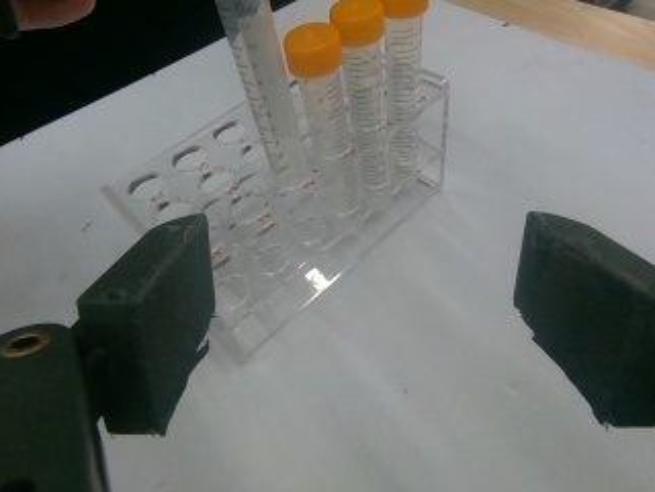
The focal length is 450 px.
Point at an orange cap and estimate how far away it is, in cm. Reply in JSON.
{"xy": [353, 23], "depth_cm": 16.5}
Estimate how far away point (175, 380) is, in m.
0.08
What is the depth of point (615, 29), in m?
0.38
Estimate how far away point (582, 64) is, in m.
0.32
